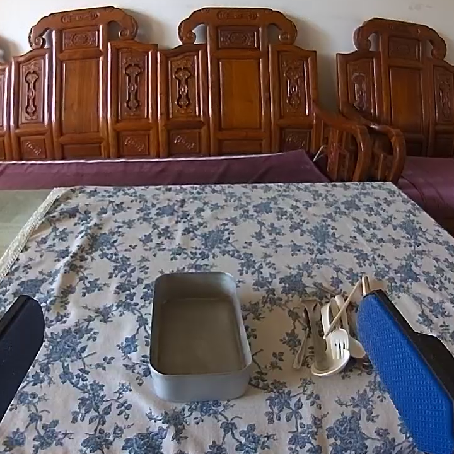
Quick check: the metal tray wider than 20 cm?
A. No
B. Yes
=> A
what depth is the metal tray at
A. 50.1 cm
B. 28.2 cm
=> A
